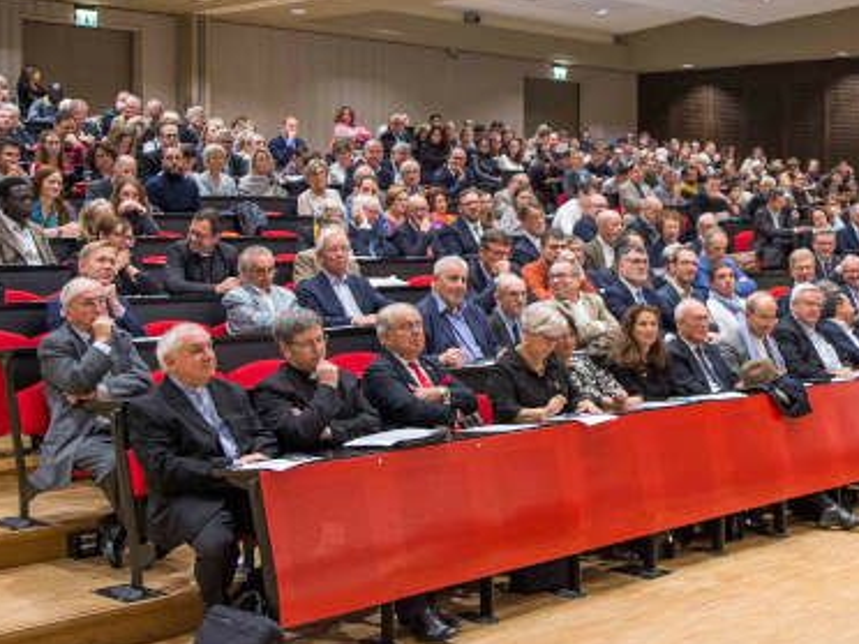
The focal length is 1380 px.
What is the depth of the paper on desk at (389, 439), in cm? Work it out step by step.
Endpoints: (344, 446), (448, 433)
Physical size ≈ 34.5 cm
Size in the image = √((448 − 344)² + (446 − 433)²) = 105 px
Depth = focal length × physical size / size in the image = 1380 × 34.5 / 105 = 453.4 cm
